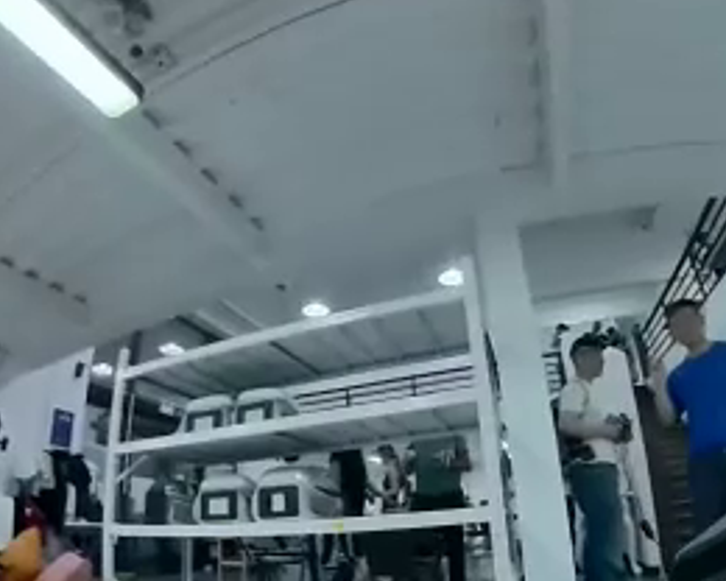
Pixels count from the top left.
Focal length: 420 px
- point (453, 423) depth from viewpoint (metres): 1.8
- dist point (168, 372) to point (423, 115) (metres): 1.9
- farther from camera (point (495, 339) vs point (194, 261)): point (194, 261)
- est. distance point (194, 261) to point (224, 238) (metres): 0.6
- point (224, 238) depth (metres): 2.7
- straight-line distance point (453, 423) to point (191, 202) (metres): 1.9
